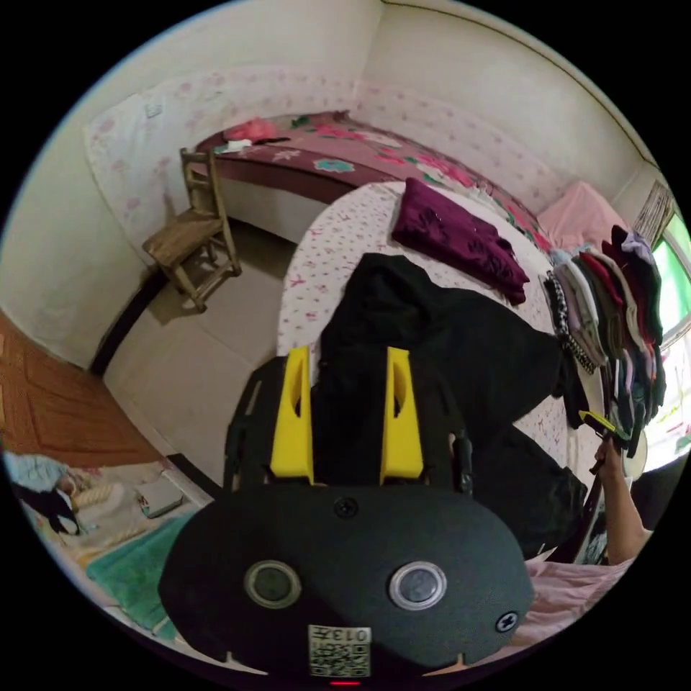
The actual distance between the spot at pixel (494, 287) and the spot at pixel (222, 369) is close to 141 cm.
The spot at pixel (517, 251) lies at roughly 65 cm from the camera.
Measured from the camera, the closer of the spot at pixel (222, 369) and the spot at pixel (215, 459) is the spot at pixel (215, 459).
Measured from the camera, the closer of the spot at pixel (250, 244) and the spot at pixel (202, 308) is the spot at pixel (202, 308).
